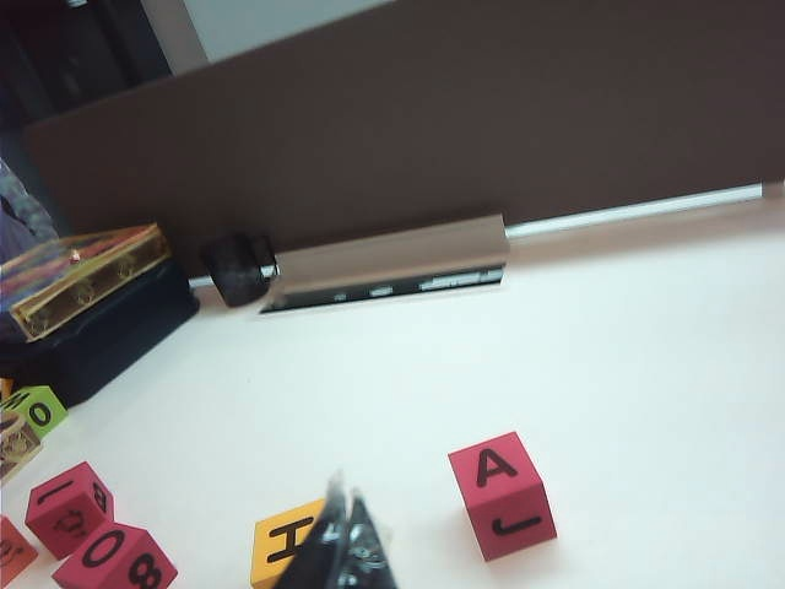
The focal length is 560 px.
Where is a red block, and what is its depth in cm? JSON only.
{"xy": [499, 484], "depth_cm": 34.6}
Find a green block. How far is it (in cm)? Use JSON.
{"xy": [37, 404], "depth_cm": 70.0}
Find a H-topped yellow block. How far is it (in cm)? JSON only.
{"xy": [279, 534], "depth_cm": 36.7}
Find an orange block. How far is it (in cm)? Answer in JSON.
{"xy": [17, 552], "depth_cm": 47.7}
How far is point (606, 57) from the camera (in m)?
0.638
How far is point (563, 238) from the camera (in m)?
0.743
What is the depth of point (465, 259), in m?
0.784
